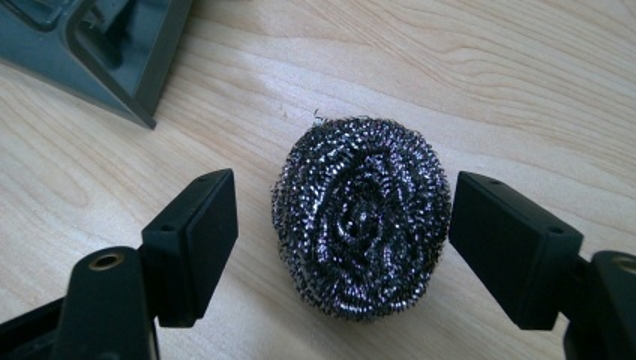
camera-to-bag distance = can't see any bag
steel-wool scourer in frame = Y
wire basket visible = N
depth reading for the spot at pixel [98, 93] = 5.3 inches
